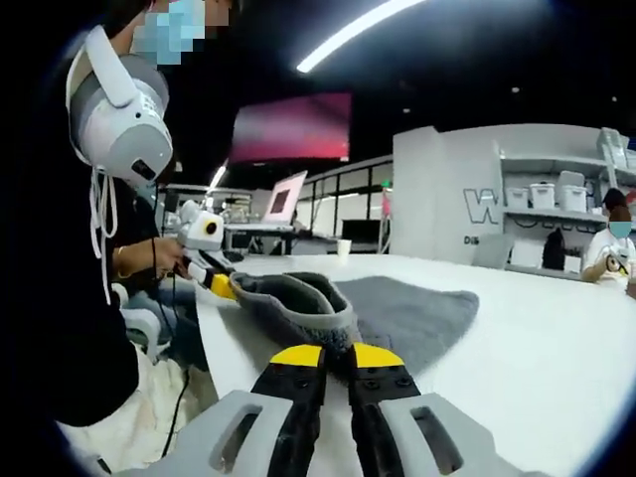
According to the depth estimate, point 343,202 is 469 centimeters from the camera.
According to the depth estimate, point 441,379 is 14 centimeters from the camera.
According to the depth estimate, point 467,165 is 223 centimeters from the camera.
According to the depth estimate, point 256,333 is 22 centimeters from the camera.
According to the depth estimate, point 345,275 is 62 centimeters from the camera.
